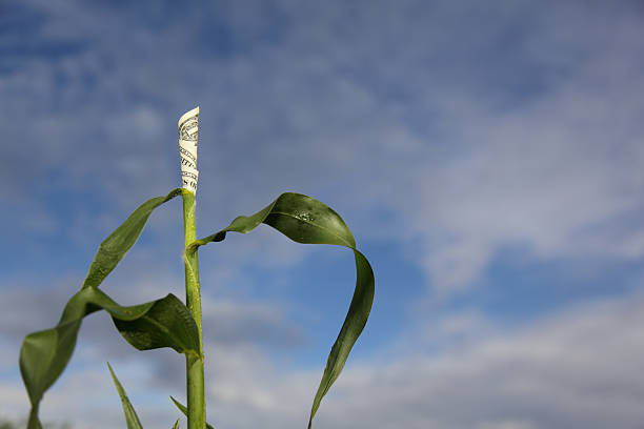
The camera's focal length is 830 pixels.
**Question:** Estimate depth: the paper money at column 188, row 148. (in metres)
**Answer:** The camera is 0.815 metres from the paper money at column 188, row 148.

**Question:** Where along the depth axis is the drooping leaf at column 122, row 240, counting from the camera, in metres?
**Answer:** Around 0.737 metres.

